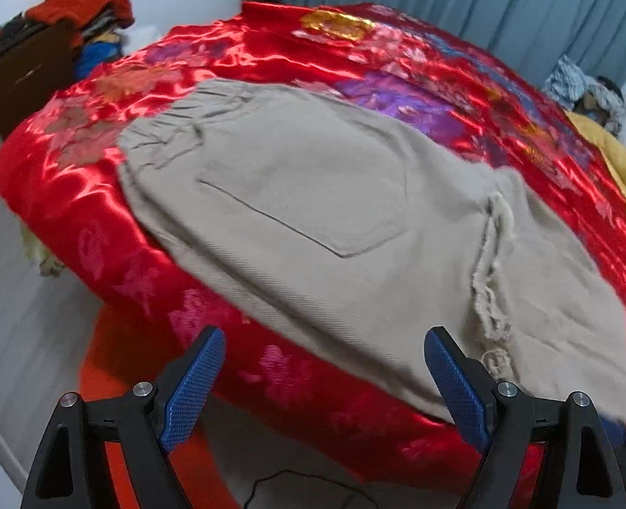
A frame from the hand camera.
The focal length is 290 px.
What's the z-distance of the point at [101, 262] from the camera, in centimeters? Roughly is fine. Around 16 cm.
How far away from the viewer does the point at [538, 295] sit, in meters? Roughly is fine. The camera is 0.21 m from the point at [538, 295].
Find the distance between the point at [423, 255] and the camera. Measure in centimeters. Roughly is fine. Looks like 19 cm.
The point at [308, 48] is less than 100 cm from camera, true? Yes.
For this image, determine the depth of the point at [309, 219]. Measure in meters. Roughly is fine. I'd estimate 0.18 m.
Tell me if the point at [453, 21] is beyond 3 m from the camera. No.
